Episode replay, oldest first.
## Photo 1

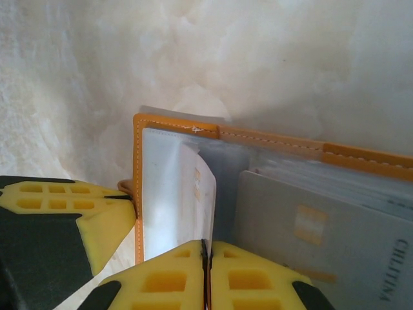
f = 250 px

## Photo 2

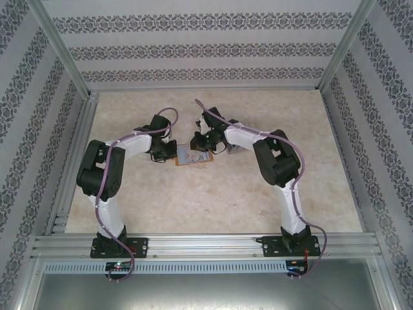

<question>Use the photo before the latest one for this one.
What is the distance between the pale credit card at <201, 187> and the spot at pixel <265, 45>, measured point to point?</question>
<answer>Close to 0.061 m.</answer>
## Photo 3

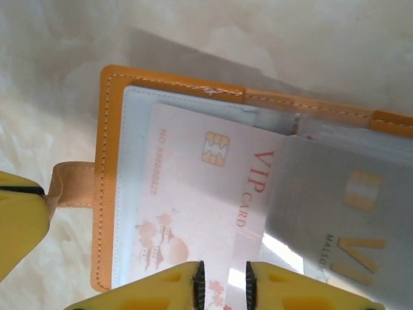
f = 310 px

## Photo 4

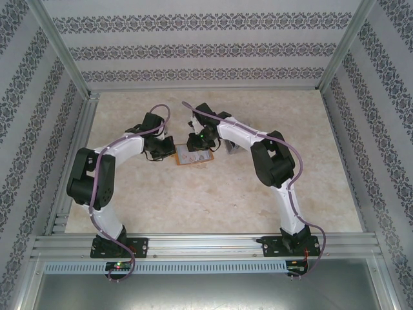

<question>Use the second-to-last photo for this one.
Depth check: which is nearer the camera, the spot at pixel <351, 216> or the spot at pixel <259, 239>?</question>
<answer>Should be the spot at pixel <351, 216>.</answer>
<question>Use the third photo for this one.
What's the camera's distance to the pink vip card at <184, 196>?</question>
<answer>It's 0.120 m away.</answer>
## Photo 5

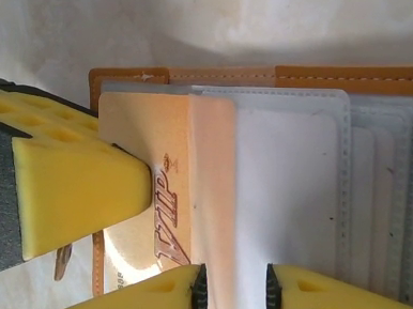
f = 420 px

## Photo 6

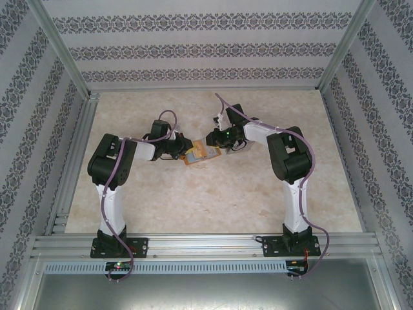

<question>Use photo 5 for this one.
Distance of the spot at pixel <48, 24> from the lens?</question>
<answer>Around 0.219 m.</answer>
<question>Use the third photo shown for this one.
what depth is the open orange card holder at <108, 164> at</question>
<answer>It's roughly 0.131 m from the lens.</answer>
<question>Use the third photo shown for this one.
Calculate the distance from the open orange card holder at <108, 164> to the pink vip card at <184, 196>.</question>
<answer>Around 0.036 m.</answer>
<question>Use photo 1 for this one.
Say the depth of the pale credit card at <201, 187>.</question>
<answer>0.110 m.</answer>
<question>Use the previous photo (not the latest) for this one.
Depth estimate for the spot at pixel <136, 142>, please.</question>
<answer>The depth is 0.134 m.</answer>
